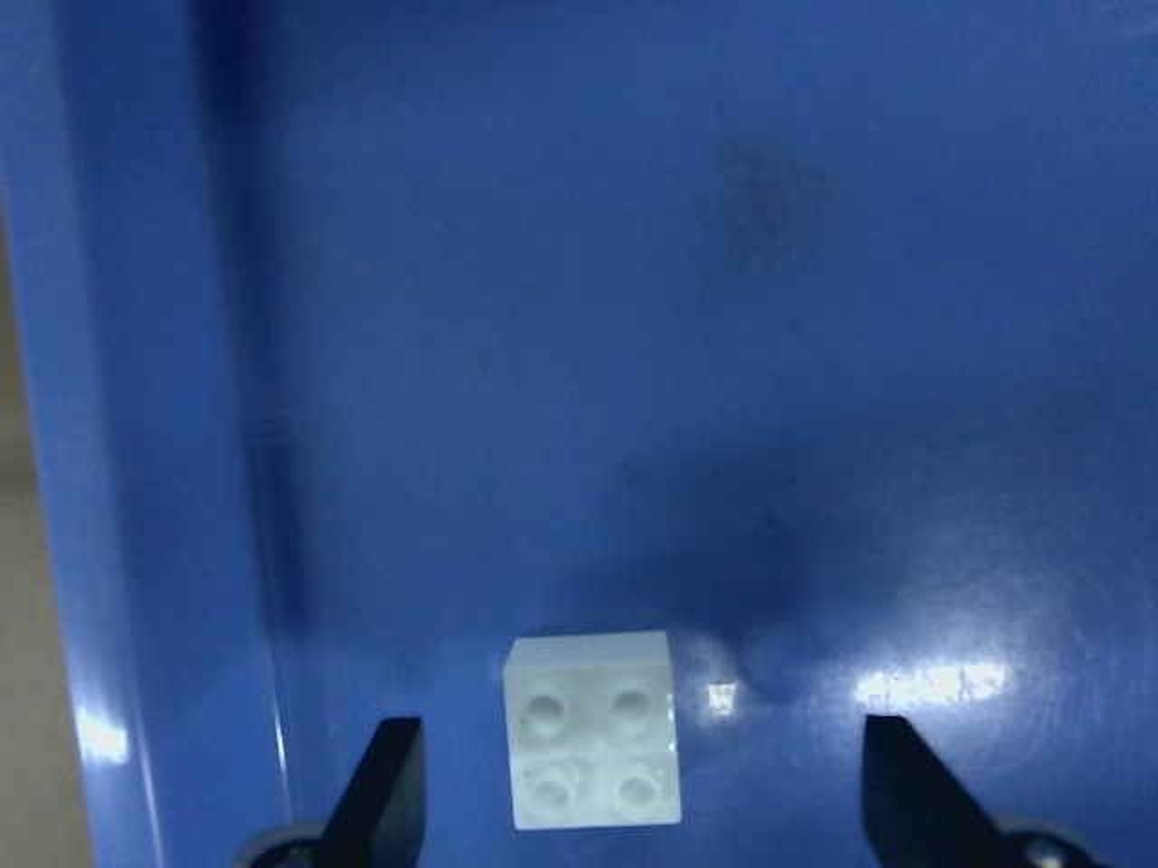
Judging by the image, how wide do you think the block is, in metres?
0.031 metres.
Camera distance of the block, in metres?
0.156 metres.
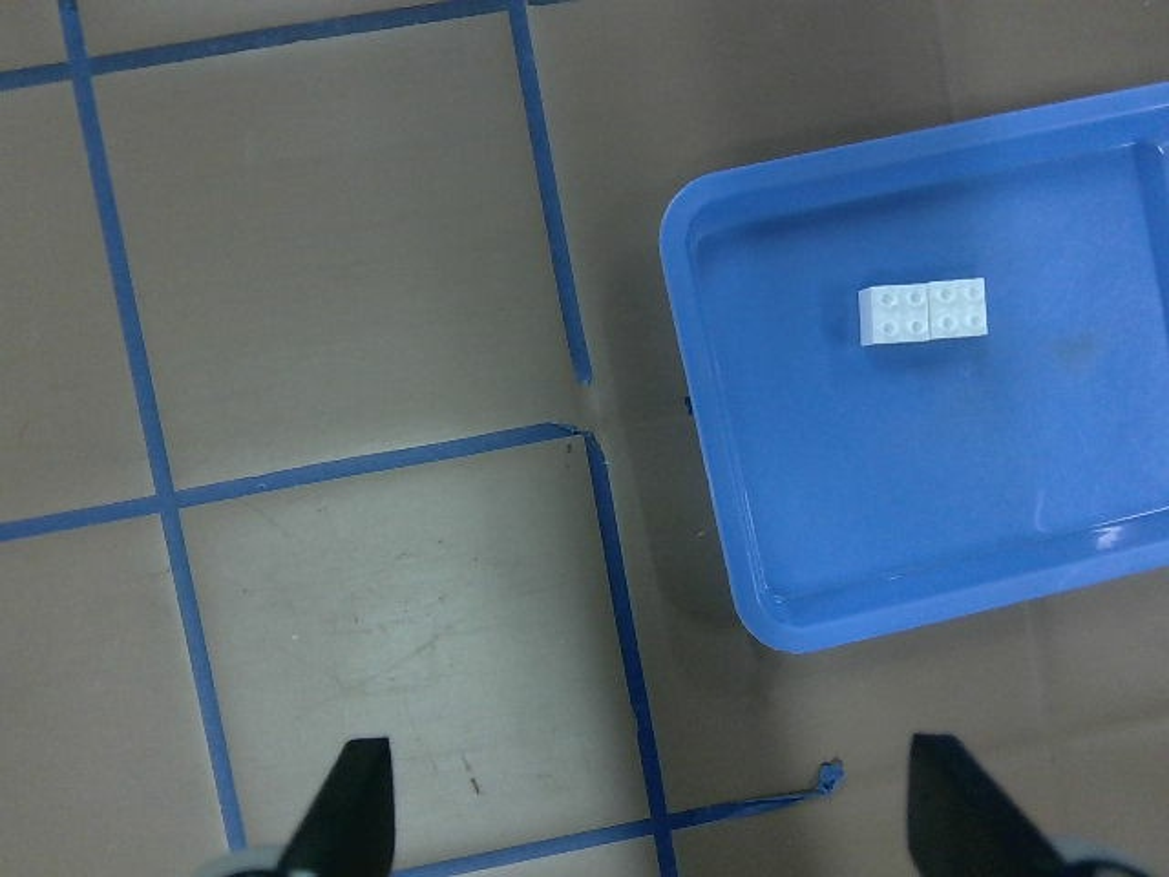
Camera distance of the block at column 895, row 311, in metres?
0.471 metres.
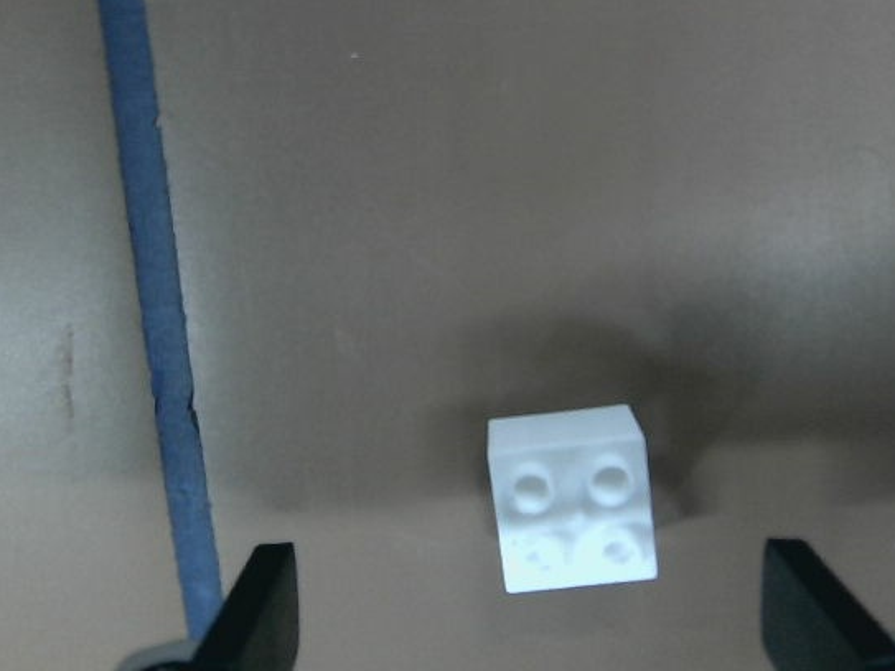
Camera distance of the block, in metres?
0.157 metres.
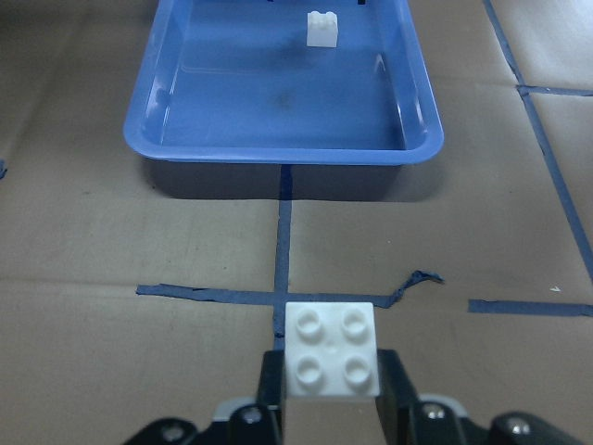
Camera distance of the block at column 330, row 349, in metres?
0.146 metres.
